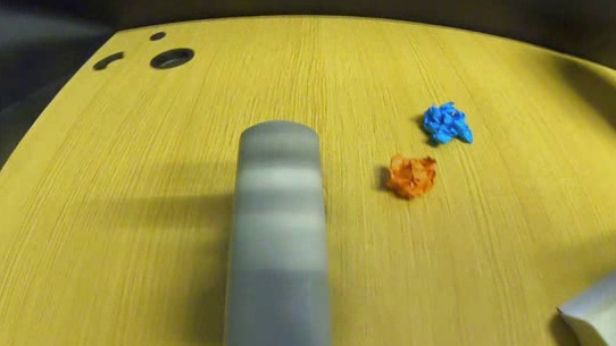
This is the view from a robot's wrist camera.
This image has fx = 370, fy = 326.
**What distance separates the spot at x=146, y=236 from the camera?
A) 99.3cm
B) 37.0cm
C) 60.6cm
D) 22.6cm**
D)

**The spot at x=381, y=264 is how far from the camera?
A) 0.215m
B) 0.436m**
A)

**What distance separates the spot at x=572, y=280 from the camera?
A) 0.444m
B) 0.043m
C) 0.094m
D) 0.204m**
D)

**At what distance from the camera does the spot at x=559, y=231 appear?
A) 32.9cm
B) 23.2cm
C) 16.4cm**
B)

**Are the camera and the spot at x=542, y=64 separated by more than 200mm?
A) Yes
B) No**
A)

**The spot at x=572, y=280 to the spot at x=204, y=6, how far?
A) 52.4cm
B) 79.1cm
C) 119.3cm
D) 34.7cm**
A)

